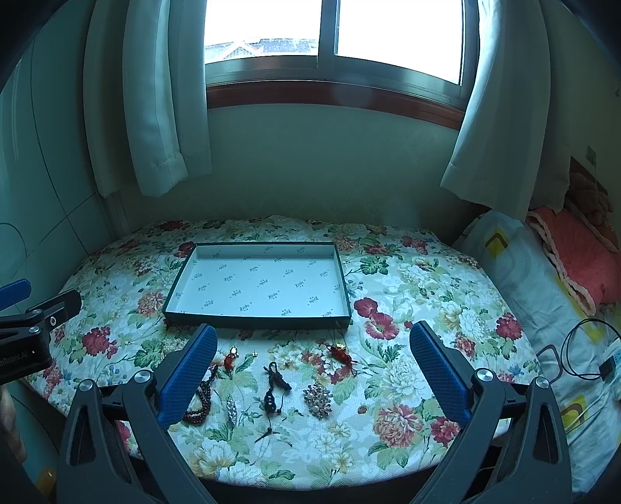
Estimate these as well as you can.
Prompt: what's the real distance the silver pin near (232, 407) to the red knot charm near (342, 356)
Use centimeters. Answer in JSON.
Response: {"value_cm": 18.2}

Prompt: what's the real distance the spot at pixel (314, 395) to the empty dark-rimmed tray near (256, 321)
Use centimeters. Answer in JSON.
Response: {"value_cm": 14.9}

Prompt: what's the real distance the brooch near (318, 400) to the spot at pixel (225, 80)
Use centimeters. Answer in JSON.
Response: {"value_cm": 85.3}

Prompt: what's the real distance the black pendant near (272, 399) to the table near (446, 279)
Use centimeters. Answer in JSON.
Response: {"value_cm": 45.8}

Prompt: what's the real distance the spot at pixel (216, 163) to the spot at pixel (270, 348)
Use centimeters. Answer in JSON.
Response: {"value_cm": 56.1}

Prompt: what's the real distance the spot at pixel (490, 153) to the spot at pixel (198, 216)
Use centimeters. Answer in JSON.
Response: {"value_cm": 91.5}

